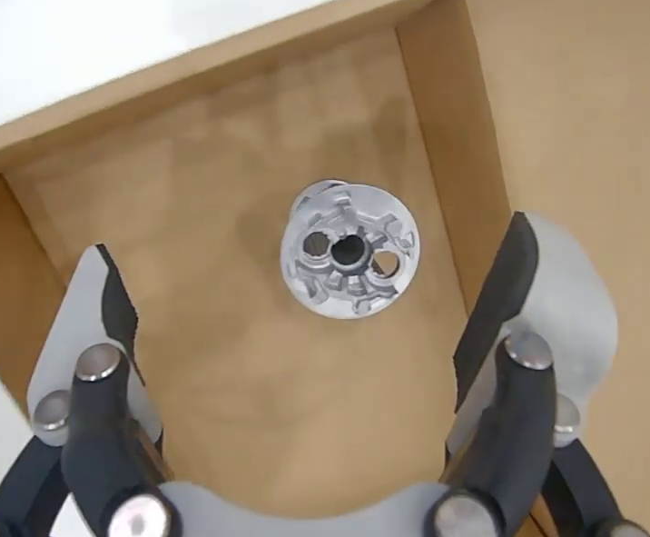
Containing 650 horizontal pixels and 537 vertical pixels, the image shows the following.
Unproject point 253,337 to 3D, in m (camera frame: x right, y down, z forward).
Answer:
(-0.043, 0.041, 0.259)

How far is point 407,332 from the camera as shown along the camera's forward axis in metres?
0.27

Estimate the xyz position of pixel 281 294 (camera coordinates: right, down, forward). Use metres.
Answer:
(-0.026, 0.016, 0.250)

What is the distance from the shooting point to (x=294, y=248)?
19.9 centimetres

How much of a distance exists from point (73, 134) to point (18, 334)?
9.1cm

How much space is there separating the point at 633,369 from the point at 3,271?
28.6 centimetres

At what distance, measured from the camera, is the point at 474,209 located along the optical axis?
195 millimetres

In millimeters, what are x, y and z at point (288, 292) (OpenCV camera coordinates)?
(-23, 15, 251)

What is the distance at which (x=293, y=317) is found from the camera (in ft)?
0.84

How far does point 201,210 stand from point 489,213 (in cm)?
14.3

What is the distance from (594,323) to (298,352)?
0.20 meters

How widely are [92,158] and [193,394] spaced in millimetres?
145

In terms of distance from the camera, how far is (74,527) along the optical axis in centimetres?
29.5

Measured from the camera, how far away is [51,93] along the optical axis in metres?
0.19

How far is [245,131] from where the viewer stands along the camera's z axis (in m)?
0.21

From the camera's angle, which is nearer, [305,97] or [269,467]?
[305,97]

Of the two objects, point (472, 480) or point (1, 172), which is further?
point (1, 172)

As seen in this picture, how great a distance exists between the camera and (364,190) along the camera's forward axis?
7.79 inches

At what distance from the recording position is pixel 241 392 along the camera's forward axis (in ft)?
0.89

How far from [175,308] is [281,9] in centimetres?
16.7

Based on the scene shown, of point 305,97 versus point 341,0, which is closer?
point 341,0

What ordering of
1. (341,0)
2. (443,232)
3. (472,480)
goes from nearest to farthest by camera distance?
(472,480), (341,0), (443,232)

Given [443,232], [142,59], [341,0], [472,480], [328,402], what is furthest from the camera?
[328,402]
